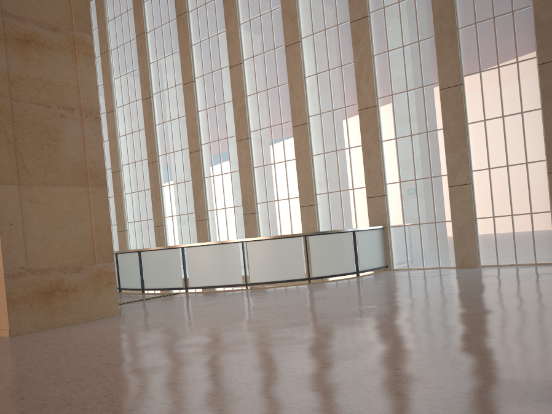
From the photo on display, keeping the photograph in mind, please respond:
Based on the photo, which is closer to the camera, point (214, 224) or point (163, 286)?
point (163, 286)

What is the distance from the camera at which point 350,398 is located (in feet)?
17.7

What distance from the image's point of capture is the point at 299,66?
23.8 meters

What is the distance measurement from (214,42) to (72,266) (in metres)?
16.5

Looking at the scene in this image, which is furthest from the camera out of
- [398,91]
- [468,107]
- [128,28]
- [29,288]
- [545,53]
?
[128,28]

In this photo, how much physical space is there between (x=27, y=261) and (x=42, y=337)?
2.10 meters

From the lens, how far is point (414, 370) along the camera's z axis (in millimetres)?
6246

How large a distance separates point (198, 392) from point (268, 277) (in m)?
12.5

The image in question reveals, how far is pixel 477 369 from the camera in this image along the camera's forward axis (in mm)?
6065

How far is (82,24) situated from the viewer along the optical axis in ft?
48.5

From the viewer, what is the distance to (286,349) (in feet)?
26.4

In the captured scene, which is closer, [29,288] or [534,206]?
[29,288]

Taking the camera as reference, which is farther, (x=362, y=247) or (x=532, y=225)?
(x=362, y=247)

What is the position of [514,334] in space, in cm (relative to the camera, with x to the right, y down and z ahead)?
(340, 182, 772)

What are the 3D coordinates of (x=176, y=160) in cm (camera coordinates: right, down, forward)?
(-528, -247, 2885)

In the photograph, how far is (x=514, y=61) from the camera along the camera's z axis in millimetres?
18609

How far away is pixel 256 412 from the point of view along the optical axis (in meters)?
5.21

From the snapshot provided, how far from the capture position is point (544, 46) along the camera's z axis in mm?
17920

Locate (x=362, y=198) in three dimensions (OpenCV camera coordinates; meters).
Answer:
(3.48, -0.32, 22.12)

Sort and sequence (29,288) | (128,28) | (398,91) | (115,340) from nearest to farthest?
(115,340)
(29,288)
(398,91)
(128,28)

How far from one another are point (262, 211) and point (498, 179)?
10522 millimetres

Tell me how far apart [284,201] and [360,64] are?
260 inches

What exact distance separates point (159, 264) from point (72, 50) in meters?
8.59
